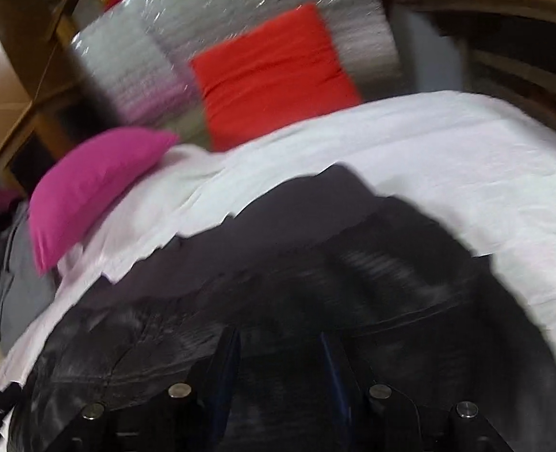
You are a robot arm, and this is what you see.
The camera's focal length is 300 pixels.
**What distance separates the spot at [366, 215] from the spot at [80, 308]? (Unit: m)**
0.37 m.

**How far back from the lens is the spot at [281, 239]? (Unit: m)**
0.25 m.

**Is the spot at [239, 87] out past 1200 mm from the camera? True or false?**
False.

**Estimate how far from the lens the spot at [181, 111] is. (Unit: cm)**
95 cm.

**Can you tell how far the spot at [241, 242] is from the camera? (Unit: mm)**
274 mm.

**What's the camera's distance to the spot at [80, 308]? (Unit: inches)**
13 in.

